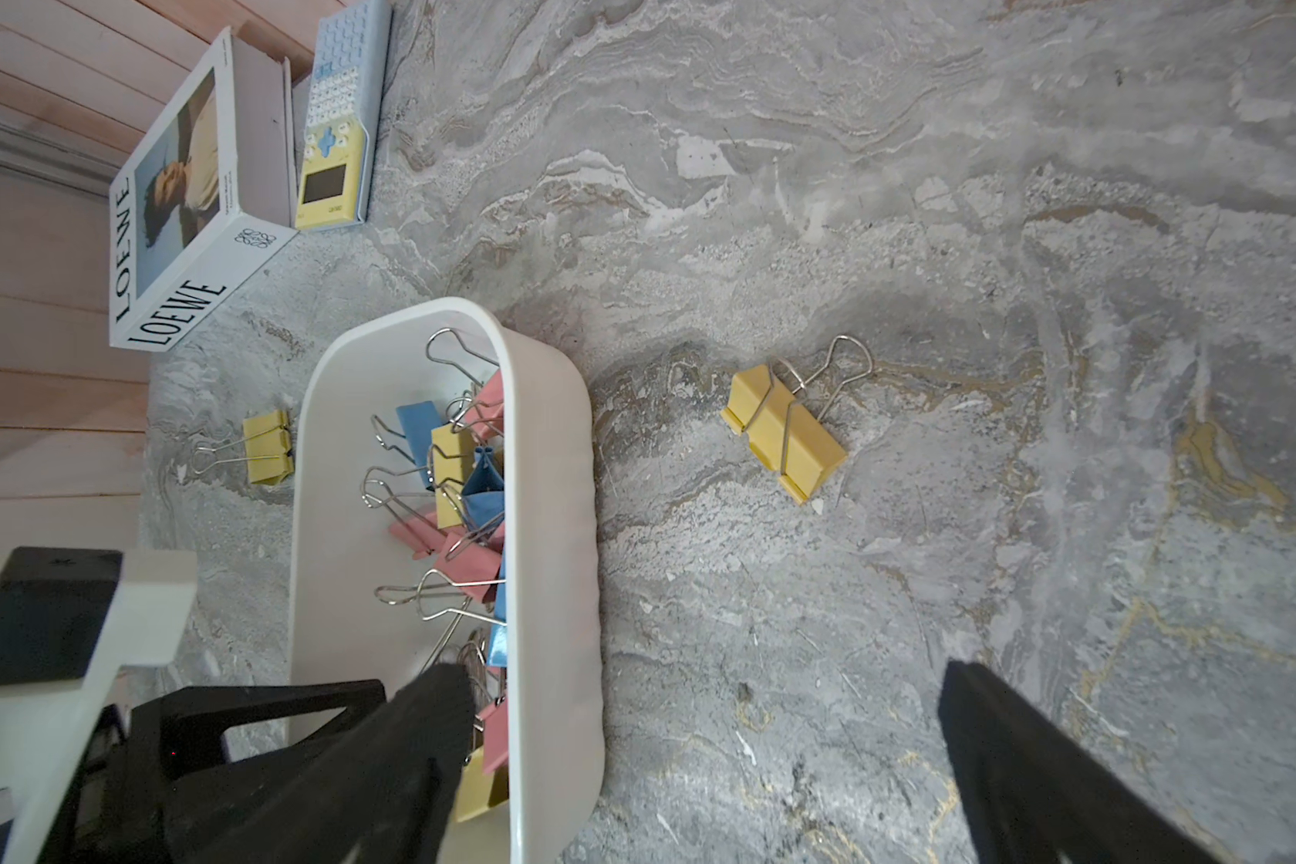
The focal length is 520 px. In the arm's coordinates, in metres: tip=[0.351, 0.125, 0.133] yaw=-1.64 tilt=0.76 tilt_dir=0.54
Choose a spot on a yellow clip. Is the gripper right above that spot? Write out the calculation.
Yellow clip: pixel (794, 444)
Spot straight below the gripper: (862, 578)
Gap right in the picture ≈ -0.019 m
Gap up in the picture ≈ 0.048 m
Picture right, in the arm's axes = (cos(yaw), sin(yaw)) = (cos(-1.64), sin(-1.64)) = (-0.069, -0.998)
Picture up, in the arm's axes = (-sin(yaw), cos(yaw)) = (0.998, -0.069)
Move = gap right * picture right + gap up * picture up = -0.019 * (-0.069, -0.998) + 0.048 * (0.998, -0.069) = (0.049, 0.016) m
New position = tip + move = (0.351, 0.125) + (0.049, 0.016) = (0.400, 0.141) m
Distance to move = sqrt(0.049^2 + 0.016^2) = 0.052 m
Lined up (within 0.02 m)? 0.052 >= 0.02, so no
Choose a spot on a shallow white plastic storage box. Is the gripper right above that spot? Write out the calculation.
Shallow white plastic storage box: pixel (356, 637)
Spot straight below the gripper: (862, 578)
Gap right in the picture ≈ -0.264 m
Gap up in the picture ≈ -0.048 m
Picture right, in the arm's axes = (cos(yaw), sin(yaw)) = (cos(-1.64), sin(-1.64)) = (-0.069, -0.998)
Picture up, in the arm's axes = (-sin(yaw), cos(yaw)) = (0.998, -0.069)
Move = gap right * picture right + gap up * picture up = -0.264 * (-0.069, -0.998) + (-0.048) * (0.998, -0.069) = (-0.030, 0.267) m
New position = tip + move = (0.351, 0.125) + (-0.030, 0.267) = (0.321, 0.392) m
Distance to move = sqrt((-0.030)^2 + 0.267^2) = 0.269 m
Lined up (within 0.02 m)? 0.269 >= 0.02, so no
